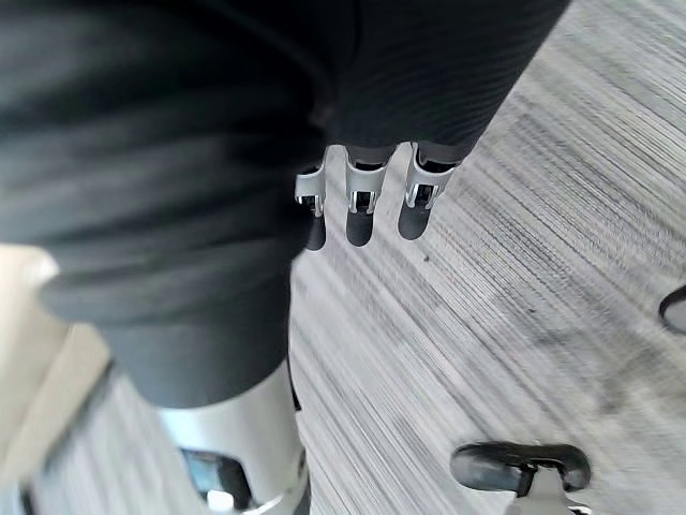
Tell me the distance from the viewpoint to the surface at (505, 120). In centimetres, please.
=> About 52.7 centimetres from the camera.
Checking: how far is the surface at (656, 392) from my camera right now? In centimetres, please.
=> 43.0 centimetres.
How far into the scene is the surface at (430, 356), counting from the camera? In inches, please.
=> The surface at (430, 356) sits about 22.8 inches away.
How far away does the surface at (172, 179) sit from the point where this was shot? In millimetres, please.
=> I'd estimate 46 millimetres.
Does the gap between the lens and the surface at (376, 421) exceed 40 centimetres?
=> Yep.
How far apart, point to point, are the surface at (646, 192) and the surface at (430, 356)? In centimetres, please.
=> ~39.1 centimetres
